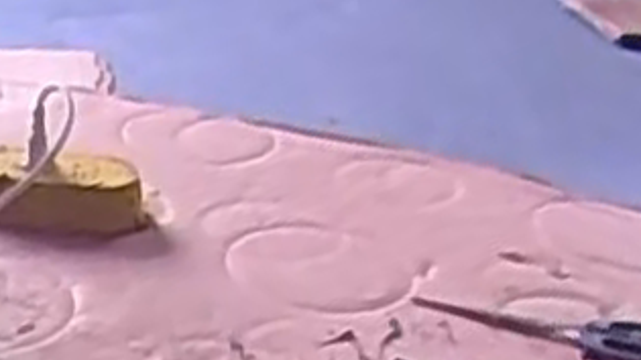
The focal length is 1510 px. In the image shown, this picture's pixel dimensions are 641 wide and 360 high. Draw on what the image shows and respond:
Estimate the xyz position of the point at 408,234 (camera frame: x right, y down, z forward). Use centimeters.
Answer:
(5.8, 3.7, 101.9)

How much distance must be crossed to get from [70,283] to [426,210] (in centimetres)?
27.7

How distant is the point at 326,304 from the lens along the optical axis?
0.91 m

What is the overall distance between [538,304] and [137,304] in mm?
247

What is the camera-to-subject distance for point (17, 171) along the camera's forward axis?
0.95 meters

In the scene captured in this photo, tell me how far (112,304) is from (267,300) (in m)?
0.10

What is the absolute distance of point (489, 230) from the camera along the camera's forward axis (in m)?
1.03

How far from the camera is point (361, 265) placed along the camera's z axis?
96.6 cm

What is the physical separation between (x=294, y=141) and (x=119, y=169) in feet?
0.62

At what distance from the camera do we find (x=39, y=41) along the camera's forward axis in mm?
2234

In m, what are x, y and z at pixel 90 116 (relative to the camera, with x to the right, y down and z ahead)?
(-0.176, -0.049, 1.152)

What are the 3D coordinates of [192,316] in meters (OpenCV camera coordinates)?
(-0.075, 0.080, 0.883)

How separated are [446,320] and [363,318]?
0.05 meters

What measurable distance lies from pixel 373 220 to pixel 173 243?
0.479 ft

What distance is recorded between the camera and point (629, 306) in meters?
0.94

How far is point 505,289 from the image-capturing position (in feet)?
3.12

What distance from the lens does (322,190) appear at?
1070 millimetres

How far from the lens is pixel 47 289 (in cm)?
87.6

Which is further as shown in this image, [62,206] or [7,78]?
[7,78]

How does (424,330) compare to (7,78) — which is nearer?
(424,330)
